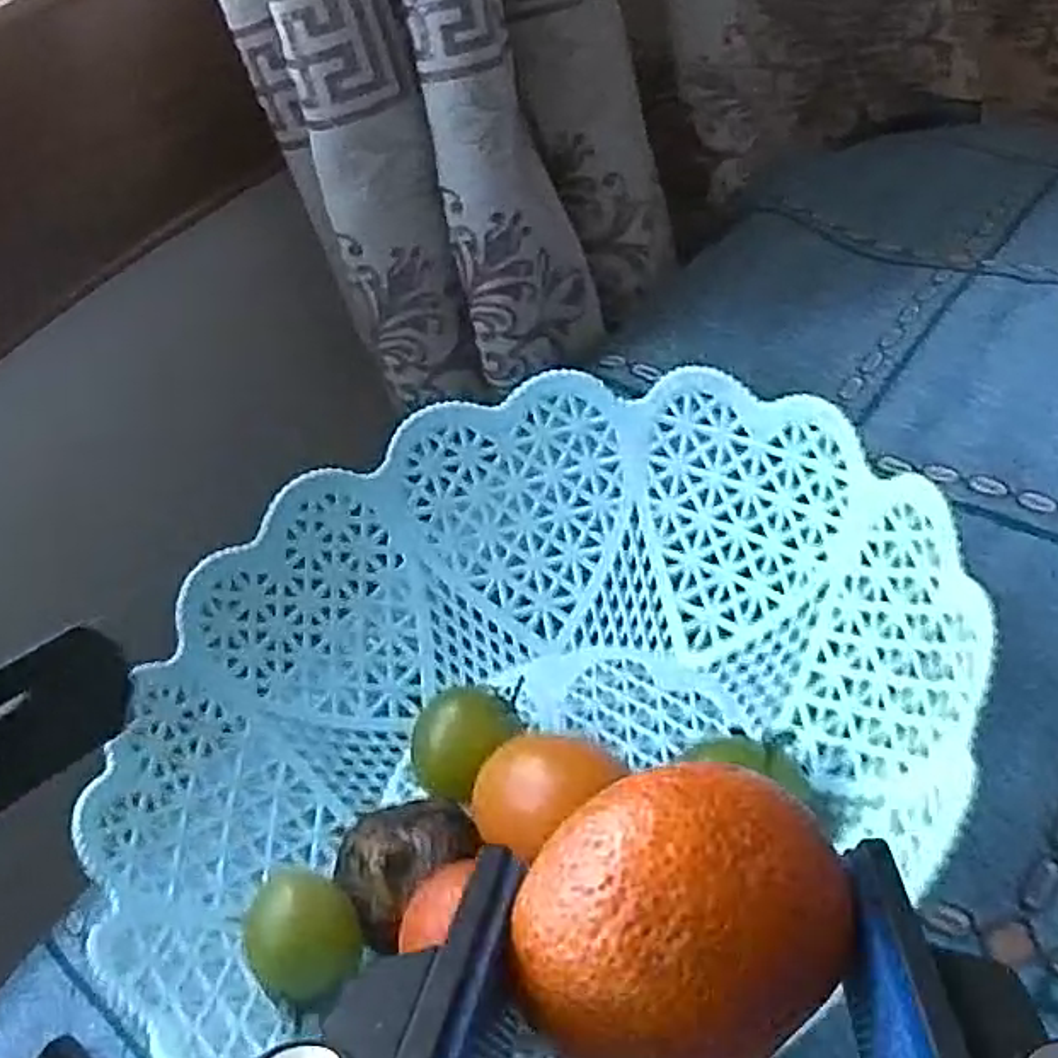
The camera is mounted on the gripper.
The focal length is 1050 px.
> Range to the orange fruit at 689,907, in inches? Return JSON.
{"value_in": 3.8}
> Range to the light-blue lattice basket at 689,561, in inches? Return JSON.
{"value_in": 11.4}
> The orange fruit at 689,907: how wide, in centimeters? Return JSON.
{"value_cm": 3.6}
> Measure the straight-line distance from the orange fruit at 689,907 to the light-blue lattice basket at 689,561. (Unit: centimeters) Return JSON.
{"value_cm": 19.7}
